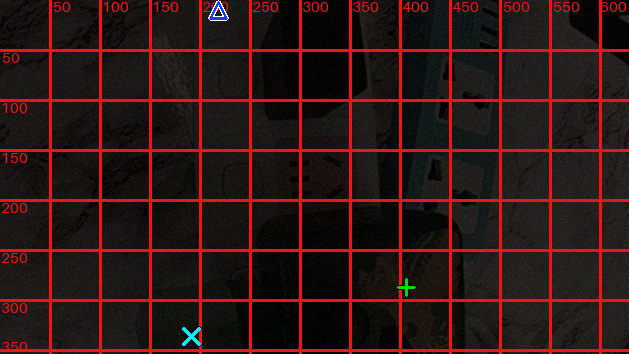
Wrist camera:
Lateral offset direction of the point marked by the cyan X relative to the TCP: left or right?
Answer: Left
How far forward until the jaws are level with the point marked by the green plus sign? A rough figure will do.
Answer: 2cm
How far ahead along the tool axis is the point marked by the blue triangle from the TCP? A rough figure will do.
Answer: 11cm
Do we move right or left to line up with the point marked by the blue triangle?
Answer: Left
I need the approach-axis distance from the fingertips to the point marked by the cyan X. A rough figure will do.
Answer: 1cm
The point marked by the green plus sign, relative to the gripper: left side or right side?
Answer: Right
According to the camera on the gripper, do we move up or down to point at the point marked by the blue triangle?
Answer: Up
